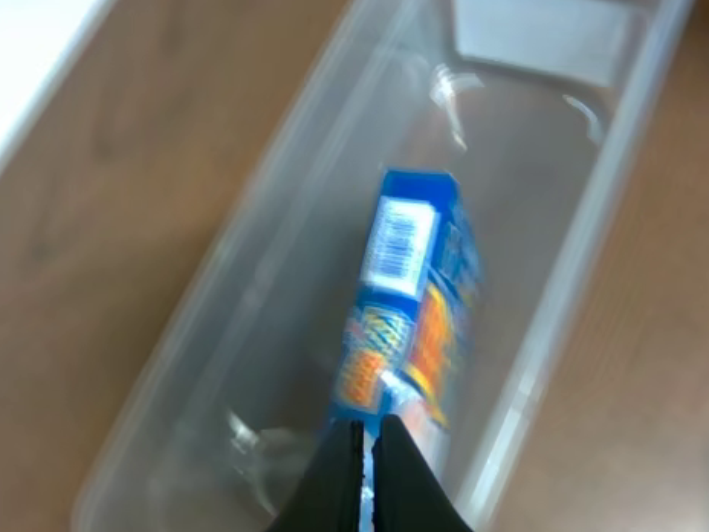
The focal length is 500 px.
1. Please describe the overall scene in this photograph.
A translucent plastic container rests on a brown, wood-like surface, with a small, mostly blue package bearing orange and white areas inside it. The dark tips of a gripper are visible at the bottom edge, and a bright white area appears in the upper left corner. The image is somewhat blurred.
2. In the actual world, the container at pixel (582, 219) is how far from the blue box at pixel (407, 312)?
15.4 centimeters
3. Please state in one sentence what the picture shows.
The picture shows a blue package with orange markings lying inside a clear plastic bin, with dark gripper tips positioned near it.
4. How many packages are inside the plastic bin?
There is one package inside the bin.
